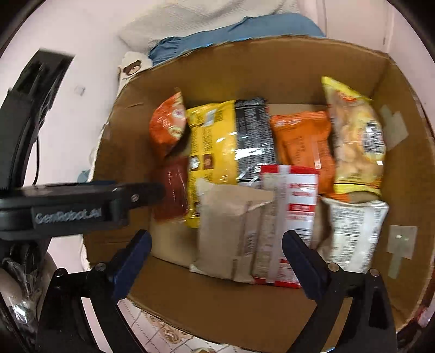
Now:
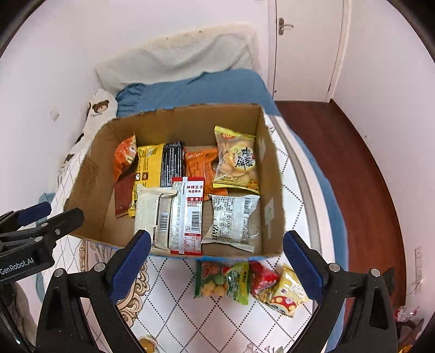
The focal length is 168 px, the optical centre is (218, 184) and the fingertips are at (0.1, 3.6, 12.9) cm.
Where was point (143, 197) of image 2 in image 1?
[211, 207]
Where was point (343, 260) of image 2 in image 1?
out of view
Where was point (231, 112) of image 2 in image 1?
[347, 56]
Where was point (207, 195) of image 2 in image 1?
[320, 199]
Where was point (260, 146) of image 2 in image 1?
[390, 122]
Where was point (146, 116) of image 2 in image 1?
[195, 58]
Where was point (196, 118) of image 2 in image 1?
[289, 59]
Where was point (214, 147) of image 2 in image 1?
[319, 109]
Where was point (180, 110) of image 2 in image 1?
[260, 44]
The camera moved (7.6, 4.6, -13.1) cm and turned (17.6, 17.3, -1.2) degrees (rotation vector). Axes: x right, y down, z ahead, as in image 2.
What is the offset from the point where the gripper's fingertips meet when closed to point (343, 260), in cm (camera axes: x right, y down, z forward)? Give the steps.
In image 1: out of view, so can't triangulate
Depth by eye ≈ 21.0 cm
Right of the camera ≈ 22.0 cm
Down from the camera ≈ 13.4 cm
From the fingertips = (right, down, depth) - fingertips = (22.0, 13.4, 21.0) - (0.1, 3.6, 12.9) = (21.9, 9.8, 8.1) cm
Between the fingers? no
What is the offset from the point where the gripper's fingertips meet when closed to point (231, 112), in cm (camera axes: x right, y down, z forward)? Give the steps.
In image 1: (347, 56)
Lens distortion: too large to triangulate
Depth by eye ≈ 28.1 cm
Right of the camera ≈ 2.3 cm
Down from the camera ≈ -12.9 cm
From the fingertips = (right, down, depth) - fingertips = (2.3, -12.9, 28.1) - (0.1, 3.6, 12.9) = (2.2, -16.5, 15.2) cm
Between the fingers? no
